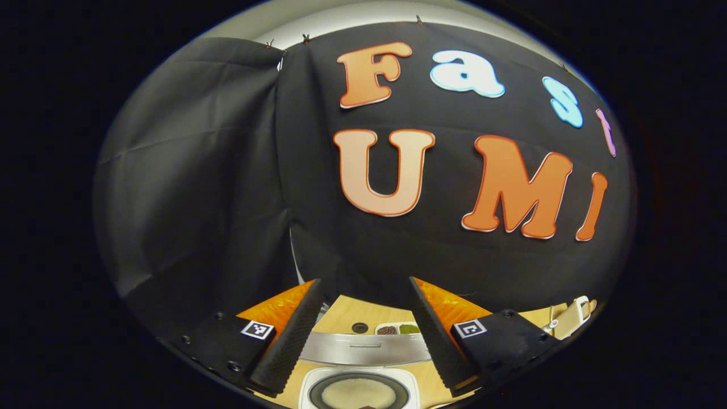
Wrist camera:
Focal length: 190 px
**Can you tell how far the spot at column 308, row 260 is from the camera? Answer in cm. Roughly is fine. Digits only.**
92

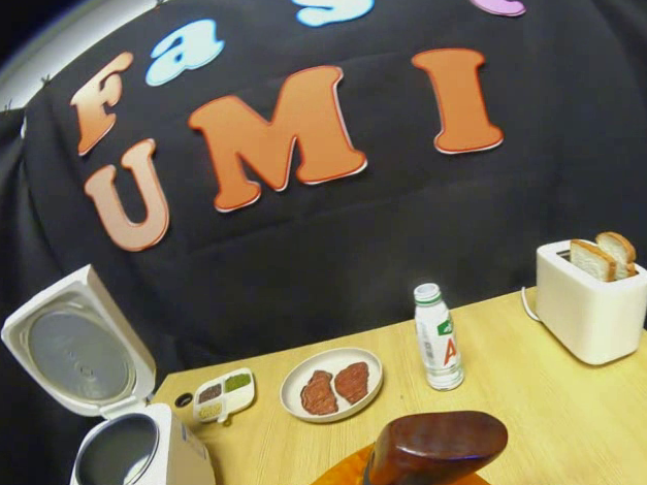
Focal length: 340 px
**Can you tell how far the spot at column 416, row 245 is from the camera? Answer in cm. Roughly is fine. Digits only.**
76

